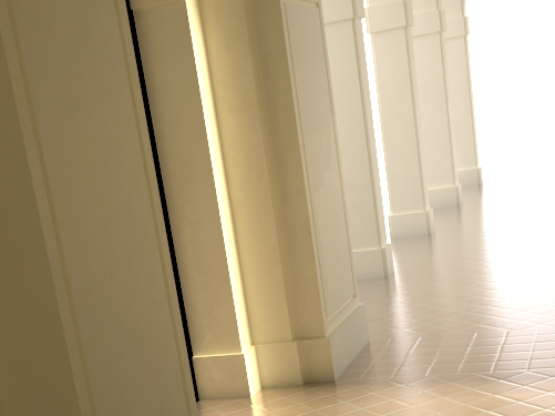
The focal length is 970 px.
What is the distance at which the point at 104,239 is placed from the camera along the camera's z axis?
534 centimetres

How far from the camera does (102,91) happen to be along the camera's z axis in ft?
18.2

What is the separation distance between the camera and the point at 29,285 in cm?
483

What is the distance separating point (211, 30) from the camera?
355 inches

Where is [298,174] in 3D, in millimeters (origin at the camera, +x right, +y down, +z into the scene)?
(186, -286, 9041)

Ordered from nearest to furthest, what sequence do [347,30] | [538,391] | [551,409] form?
[551,409], [538,391], [347,30]

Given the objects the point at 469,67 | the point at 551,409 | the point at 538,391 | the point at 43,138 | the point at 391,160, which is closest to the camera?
the point at 43,138

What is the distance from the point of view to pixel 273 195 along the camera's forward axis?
9.09 metres

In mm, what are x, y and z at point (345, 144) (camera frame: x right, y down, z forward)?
(943, -856, 14224)

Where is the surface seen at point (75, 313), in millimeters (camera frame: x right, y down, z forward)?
(-1037, 531, 4943)

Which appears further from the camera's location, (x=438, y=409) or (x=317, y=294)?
(x=317, y=294)

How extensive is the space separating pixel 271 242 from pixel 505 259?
6152 mm

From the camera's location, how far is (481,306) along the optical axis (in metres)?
11.4

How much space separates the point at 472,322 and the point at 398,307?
148 centimetres

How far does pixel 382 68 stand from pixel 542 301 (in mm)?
7510

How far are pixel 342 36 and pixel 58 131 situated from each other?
9418mm

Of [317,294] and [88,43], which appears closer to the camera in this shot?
[88,43]

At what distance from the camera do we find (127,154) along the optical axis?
575 cm

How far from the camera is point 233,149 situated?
909cm

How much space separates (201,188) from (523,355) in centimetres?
336

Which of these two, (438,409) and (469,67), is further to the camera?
(469,67)

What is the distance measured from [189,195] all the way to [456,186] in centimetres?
1337

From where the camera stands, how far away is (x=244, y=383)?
8.99 meters
